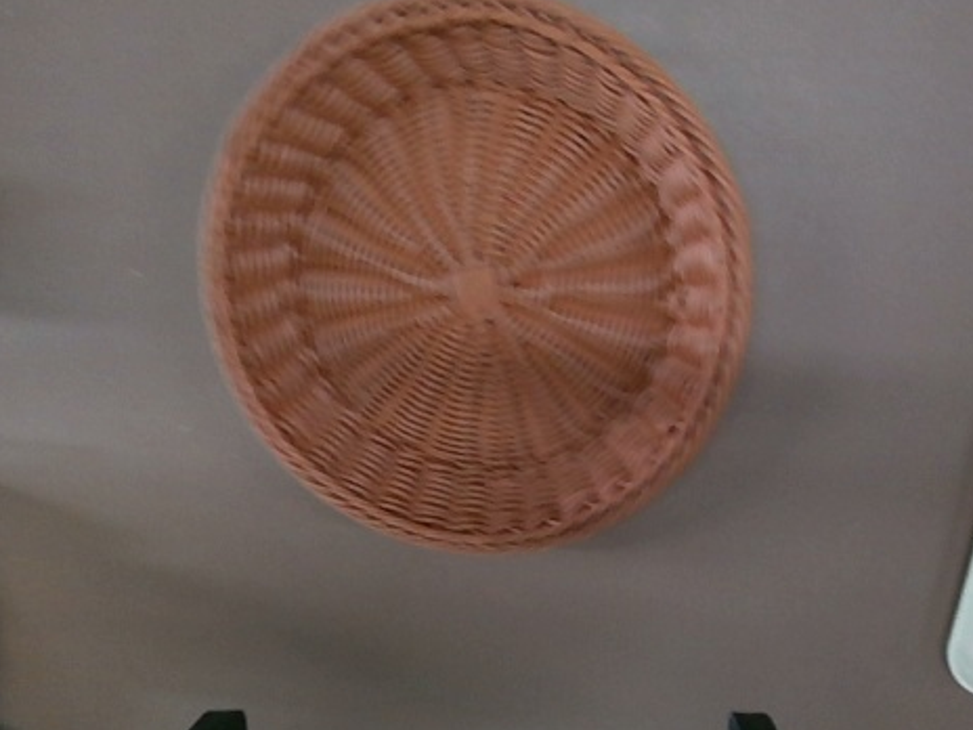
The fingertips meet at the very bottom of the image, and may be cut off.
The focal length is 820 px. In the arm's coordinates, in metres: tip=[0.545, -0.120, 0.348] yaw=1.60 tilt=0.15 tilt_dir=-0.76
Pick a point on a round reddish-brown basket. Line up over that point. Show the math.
Round reddish-brown basket: pixel (477, 233)
Spot straight below the gripper: (591, 399)
Error right in the picture ≈ -0.064 m
Error up in the picture ≈ 0.096 m
Picture right, in the arm's axes = (cos(yaw), sin(yaw)) = (cos(1.60), sin(1.60)) = (-0.029, 1.000)
Picture up, in the arm's axes = (-sin(yaw), cos(yaw)) = (-1.000, -0.029)
Move = error right × picture right + error up × picture up = -0.064 × (-0.029, 1.000) + 0.096 × (-1.000, -0.029) = (-0.094, -0.067) m
Goal = tip + move = (0.545, -0.120) + (-0.094, -0.067) = (0.451, -0.187) m
Length of the move = √((-0.094)² + (-0.067)²) = 0.115 m
Already lined up (within 0.02 m)? 0.115 ≥ 0.02, so no
